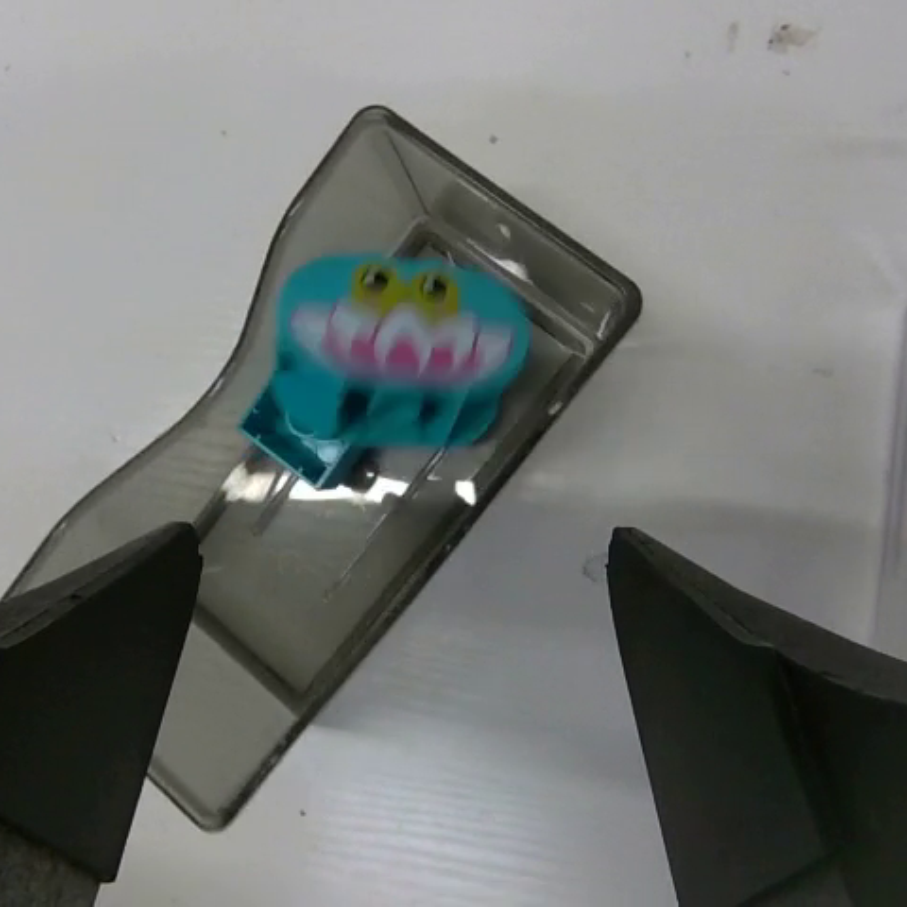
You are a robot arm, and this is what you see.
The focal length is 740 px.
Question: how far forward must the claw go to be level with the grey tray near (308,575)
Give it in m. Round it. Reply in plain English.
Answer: Roughly 0.04 meters.

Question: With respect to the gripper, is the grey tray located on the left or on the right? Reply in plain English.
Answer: Should be left.

